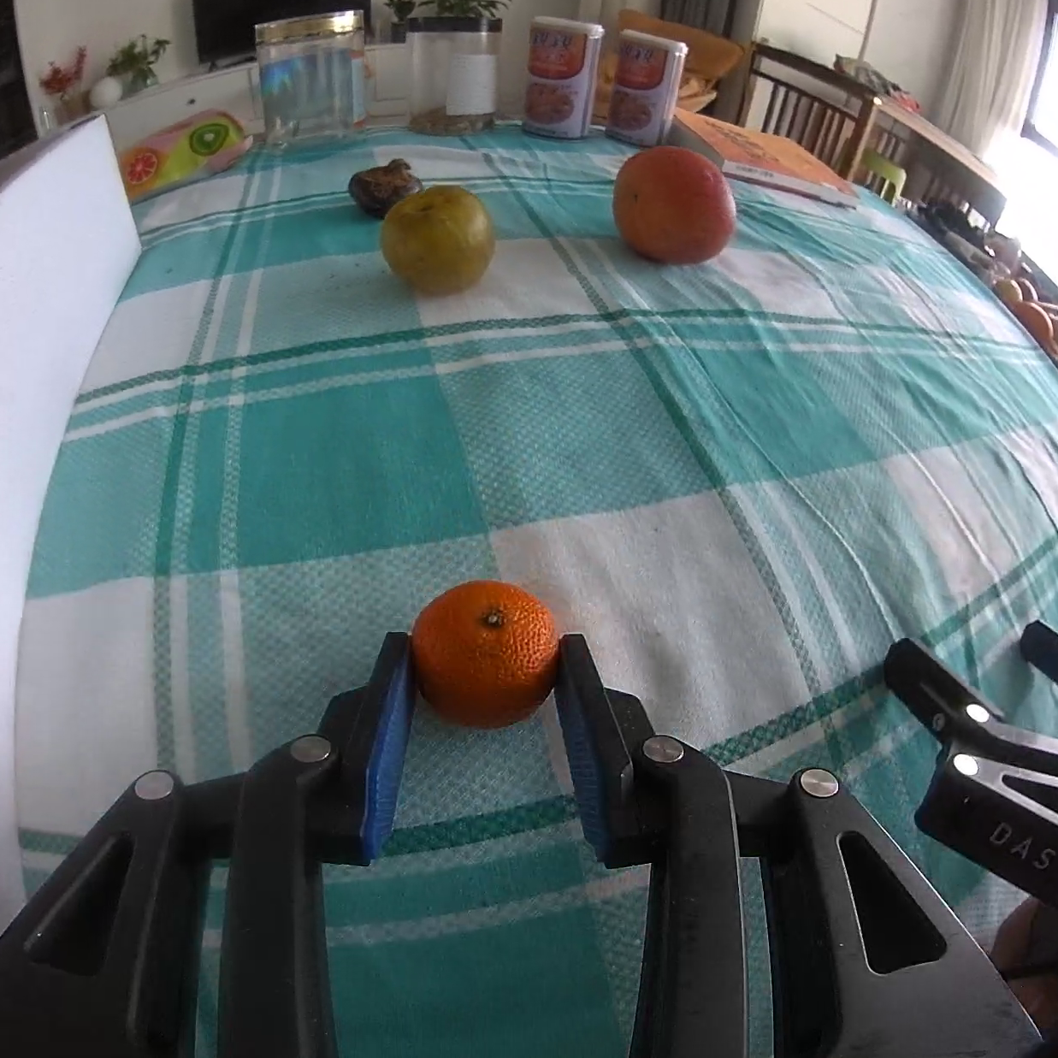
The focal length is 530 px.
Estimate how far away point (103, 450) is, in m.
0.163
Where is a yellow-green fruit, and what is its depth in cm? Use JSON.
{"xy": [439, 237], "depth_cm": 19.0}
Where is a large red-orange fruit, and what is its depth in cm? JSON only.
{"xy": [675, 203], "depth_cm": 21.6}
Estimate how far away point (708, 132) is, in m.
0.394
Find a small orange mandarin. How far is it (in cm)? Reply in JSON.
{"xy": [485, 652], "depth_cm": 10.4}
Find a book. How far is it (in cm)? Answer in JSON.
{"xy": [770, 156], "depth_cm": 39.1}
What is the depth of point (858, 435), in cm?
19.2
